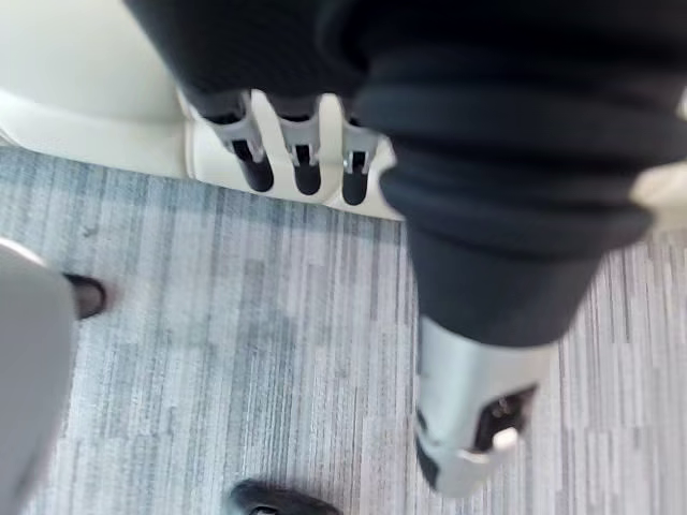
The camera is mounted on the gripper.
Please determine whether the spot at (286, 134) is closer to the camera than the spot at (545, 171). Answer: No.
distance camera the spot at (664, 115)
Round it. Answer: 4cm.
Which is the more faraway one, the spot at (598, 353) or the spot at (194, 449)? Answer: The spot at (598, 353).
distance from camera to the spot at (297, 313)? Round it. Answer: 62cm.
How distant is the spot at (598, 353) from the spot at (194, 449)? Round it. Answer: 99cm.
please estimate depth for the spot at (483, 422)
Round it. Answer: 7cm.
